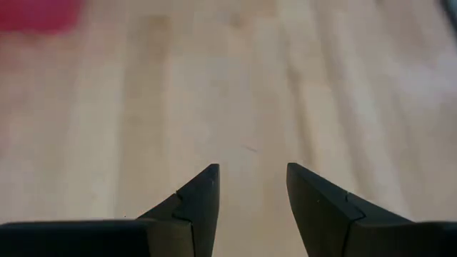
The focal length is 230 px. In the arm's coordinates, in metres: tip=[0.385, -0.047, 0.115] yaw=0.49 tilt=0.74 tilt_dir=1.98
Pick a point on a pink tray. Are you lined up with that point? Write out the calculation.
Pink tray: at (38, 15)
Spot straight below the gripper: (233, 198)
Error right in the image ≈ -0.215 m
Error up in the image ≈ 0.192 m
Image right, in the arm's axes = (cos(yaw), sin(yaw)) = (cos(0.49), sin(0.49)) = (0.882, 0.471)
Image up, in the arm's axes = (-sin(yaw), cos(yaw)) = (-0.471, 0.882)
Move = error right × image right + error up × image up = -0.215 × (0.882, 0.471) + 0.192 × (-0.471, 0.882) = (-0.280, 0.068) m
New position = tip + move = (0.385, -0.047) + (-0.280, 0.068) = (0.105, 0.021) m
Length of the move = √((-0.280)² + 0.068²) = 0.288 m
Lined up (within 0.02 m)? 0.288 ≥ 0.02, so no
